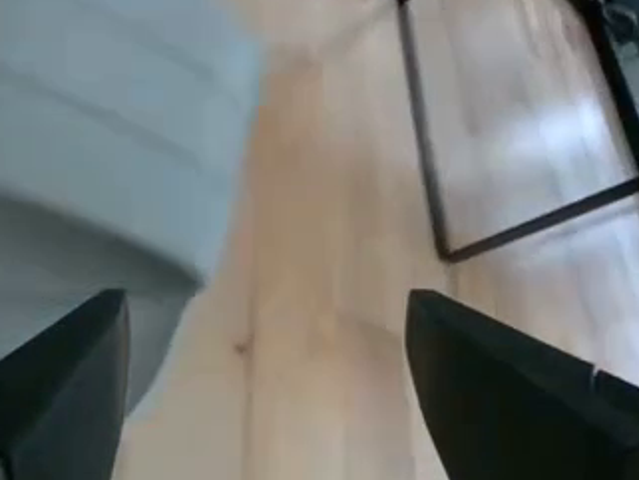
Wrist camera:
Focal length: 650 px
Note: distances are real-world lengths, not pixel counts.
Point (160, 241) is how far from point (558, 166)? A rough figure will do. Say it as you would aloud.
Eighteen inches
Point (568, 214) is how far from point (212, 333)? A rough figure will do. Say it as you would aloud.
Seven inches
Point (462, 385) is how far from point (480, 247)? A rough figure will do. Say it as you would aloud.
Ten inches
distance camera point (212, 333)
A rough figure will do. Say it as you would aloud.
Nine inches
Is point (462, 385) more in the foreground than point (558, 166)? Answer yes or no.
Yes
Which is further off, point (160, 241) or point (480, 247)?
Point (480, 247)
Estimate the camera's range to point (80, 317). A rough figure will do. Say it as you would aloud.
Four inches
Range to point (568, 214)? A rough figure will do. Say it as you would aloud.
Thirteen inches
